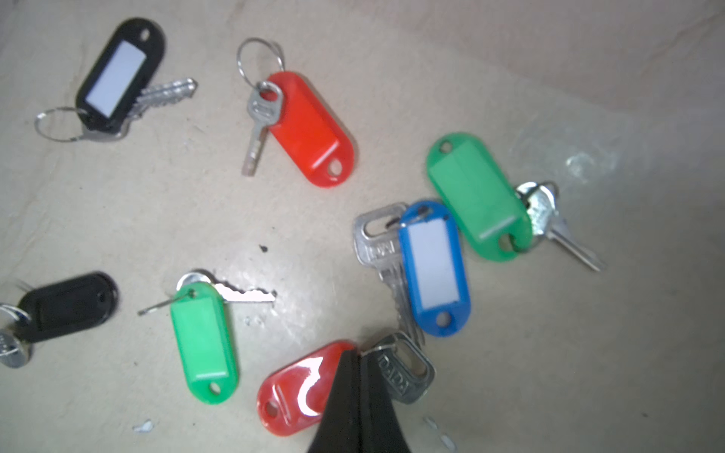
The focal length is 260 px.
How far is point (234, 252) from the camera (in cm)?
10.8
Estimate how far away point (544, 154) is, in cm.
9.6
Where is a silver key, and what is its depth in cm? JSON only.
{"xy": [265, 110], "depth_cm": 10.1}
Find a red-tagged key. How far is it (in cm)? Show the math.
Location: (308, 133)
Edge pixels: (283, 147), (328, 111)
Apparent size = sqrt((328 - 283)**2 + (147 - 111)**2) = 58 px
Actual size ~ 2.2 cm
Distance = focal length * actual size / apparent size = 260 * 2.2 / 58 = 9.9 cm
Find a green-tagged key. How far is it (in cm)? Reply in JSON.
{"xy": [466, 176], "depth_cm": 9.4}
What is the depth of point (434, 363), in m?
0.10
